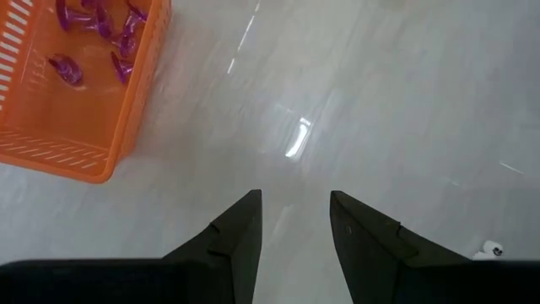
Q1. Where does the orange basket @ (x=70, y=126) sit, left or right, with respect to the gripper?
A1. left

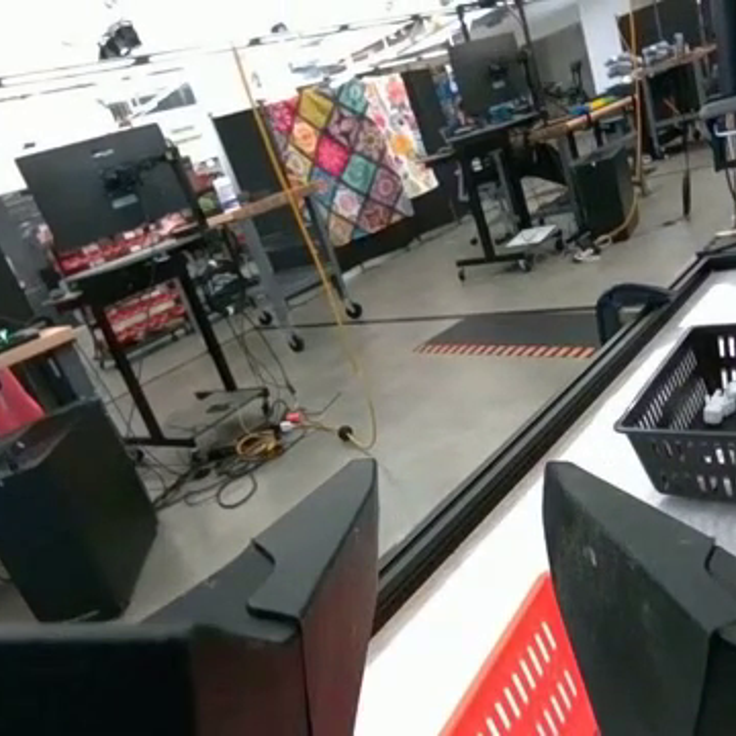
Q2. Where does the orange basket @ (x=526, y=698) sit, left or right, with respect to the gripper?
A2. right

